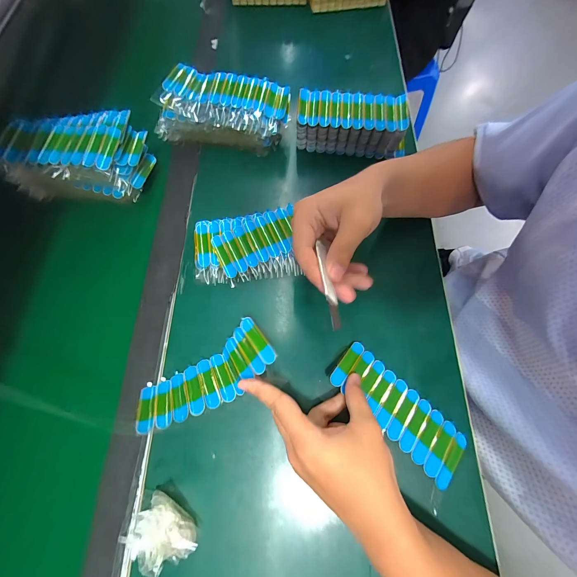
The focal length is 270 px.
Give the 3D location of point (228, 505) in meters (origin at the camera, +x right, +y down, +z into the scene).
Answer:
(-0.060, 0.218, 0.272)

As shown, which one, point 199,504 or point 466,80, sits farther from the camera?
point 466,80

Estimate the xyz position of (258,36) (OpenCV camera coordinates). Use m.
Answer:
(-0.066, -0.558, 0.598)

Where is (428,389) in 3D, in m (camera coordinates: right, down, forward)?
(0.161, 0.116, 0.311)

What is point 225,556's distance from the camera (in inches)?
10.09

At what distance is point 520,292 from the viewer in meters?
0.287

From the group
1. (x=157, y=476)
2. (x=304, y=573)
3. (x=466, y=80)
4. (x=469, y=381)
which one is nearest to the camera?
(x=304, y=573)

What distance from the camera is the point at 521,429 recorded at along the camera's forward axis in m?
0.249

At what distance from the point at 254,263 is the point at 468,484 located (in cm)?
33.5

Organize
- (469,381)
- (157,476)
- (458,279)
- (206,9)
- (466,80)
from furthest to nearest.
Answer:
(466,80) → (206,9) → (458,279) → (469,381) → (157,476)

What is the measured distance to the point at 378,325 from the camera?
331mm

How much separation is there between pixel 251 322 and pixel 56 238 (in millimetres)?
675

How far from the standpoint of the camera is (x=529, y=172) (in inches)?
10.43

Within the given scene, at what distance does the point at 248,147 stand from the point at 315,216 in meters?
0.245

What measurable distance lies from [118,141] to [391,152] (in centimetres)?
38.6

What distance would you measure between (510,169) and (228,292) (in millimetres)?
335

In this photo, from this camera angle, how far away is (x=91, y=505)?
54.2 cm

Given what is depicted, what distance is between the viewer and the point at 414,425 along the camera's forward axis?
28.6 centimetres

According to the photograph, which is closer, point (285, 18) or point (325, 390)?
point (325, 390)

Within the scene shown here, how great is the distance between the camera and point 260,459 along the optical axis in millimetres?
284

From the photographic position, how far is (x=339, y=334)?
0.332 m

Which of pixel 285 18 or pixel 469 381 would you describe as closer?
pixel 469 381

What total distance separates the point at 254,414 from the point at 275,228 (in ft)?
0.741
